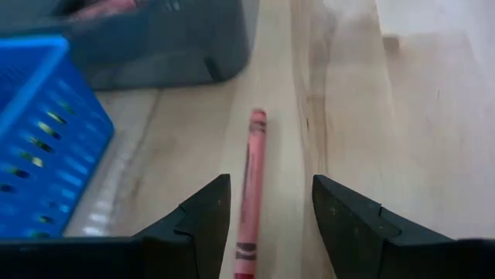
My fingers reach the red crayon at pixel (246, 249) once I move 11 mm to the left, 21 mm down and 15 mm back.
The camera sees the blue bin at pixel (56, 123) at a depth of 115 mm.
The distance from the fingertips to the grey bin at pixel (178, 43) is 89 mm.
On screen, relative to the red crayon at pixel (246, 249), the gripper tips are higher.
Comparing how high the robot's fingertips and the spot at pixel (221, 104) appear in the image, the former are lower.
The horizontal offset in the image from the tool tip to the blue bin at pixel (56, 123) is 100 mm to the left.
